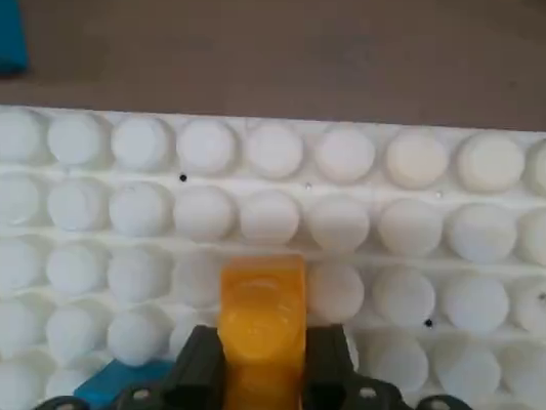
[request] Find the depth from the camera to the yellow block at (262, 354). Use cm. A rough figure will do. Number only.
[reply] 12
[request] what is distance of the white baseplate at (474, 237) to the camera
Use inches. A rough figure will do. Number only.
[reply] 7
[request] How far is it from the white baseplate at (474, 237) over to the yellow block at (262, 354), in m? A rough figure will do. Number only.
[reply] 0.11
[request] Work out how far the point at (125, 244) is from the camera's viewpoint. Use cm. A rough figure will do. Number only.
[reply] 20
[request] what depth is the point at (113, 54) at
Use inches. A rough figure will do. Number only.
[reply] 9
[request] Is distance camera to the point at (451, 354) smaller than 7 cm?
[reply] No
